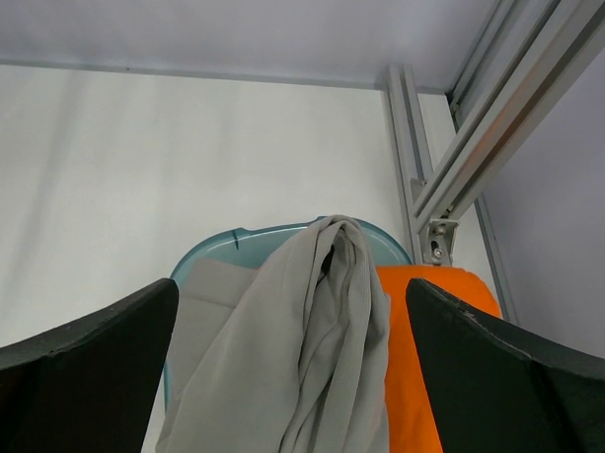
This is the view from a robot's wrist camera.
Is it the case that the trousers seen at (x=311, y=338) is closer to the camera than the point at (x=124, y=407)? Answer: No
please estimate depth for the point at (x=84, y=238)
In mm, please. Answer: 475 mm
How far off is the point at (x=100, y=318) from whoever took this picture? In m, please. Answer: 0.099 m
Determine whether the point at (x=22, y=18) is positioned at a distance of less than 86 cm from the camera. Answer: Yes
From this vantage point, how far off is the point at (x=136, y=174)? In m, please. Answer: 0.529 m
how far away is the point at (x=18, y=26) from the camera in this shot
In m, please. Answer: 0.591 m
